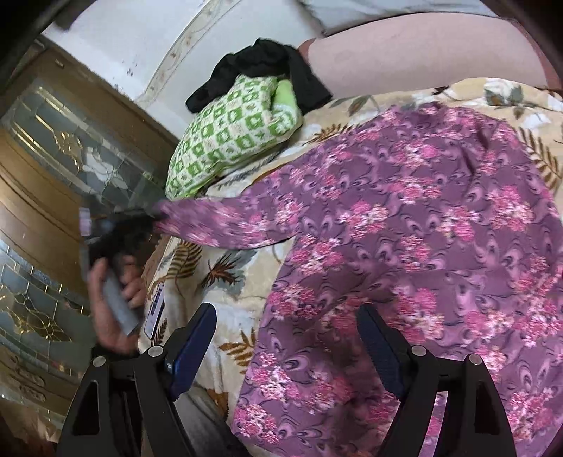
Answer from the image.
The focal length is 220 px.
range to the point at (173, 308) = 0.39 meters
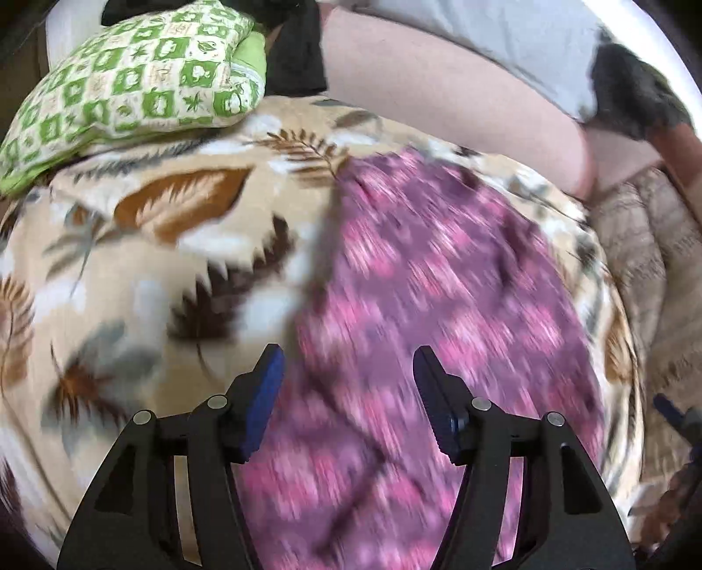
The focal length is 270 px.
range to the point at (136, 151) = 0.25 meters
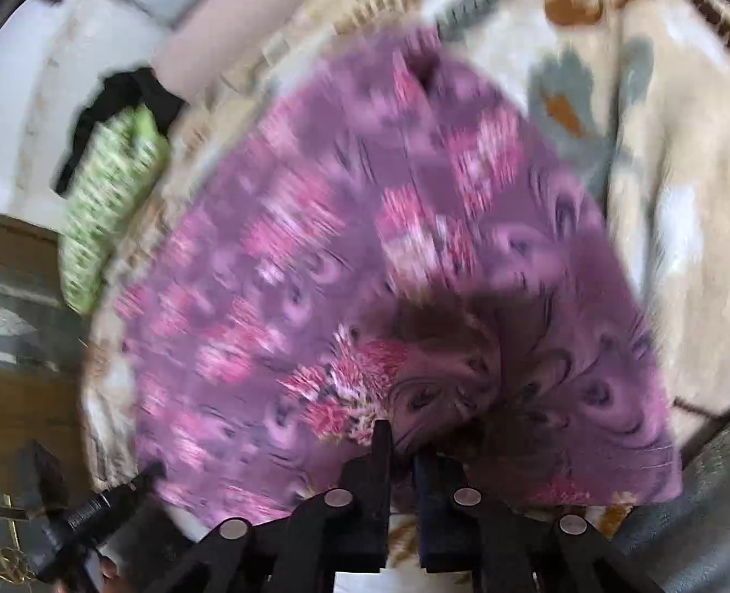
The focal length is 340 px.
range to the point at (191, 521) = 0.24 meters
